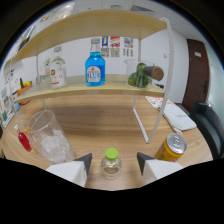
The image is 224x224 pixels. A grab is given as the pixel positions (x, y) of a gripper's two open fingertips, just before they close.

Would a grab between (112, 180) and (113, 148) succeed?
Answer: Yes

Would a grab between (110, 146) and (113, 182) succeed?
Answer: Yes

